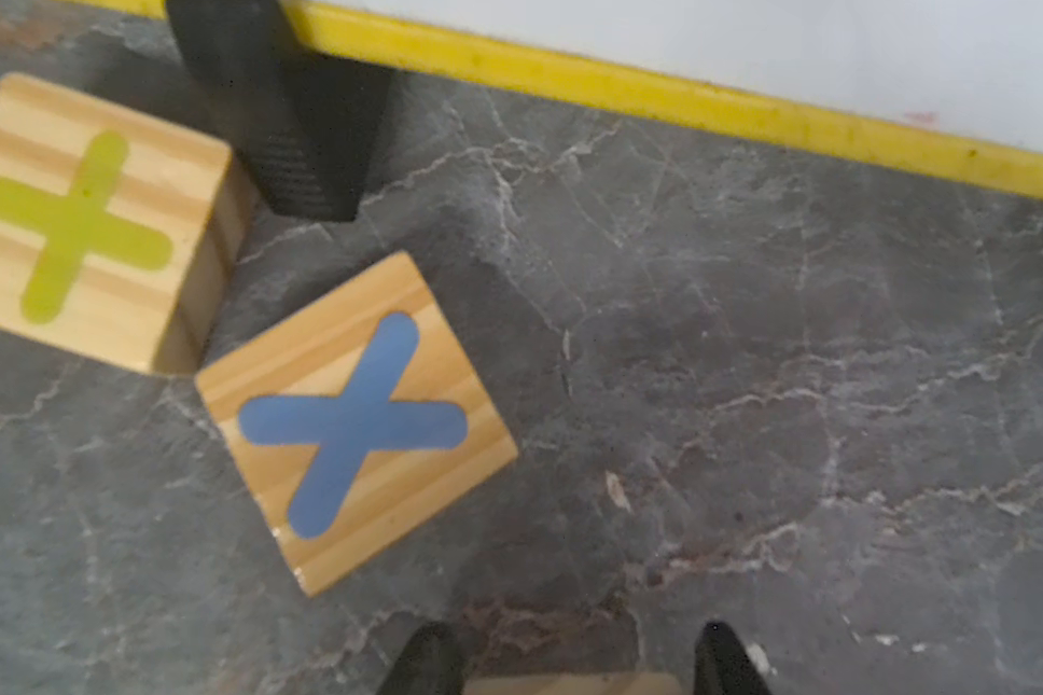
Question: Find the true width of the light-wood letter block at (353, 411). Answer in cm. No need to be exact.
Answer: ~3 centimetres

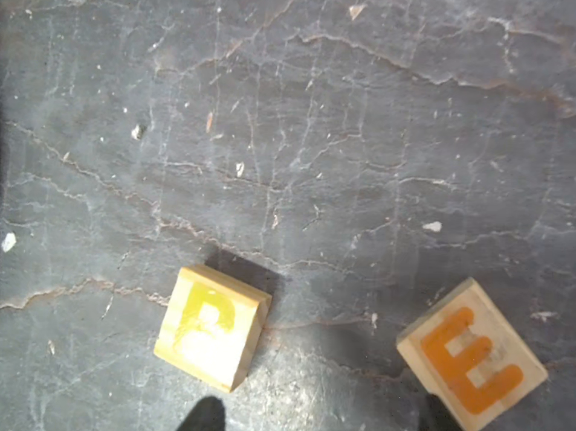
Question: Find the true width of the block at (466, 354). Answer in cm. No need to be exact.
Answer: ~3 centimetres

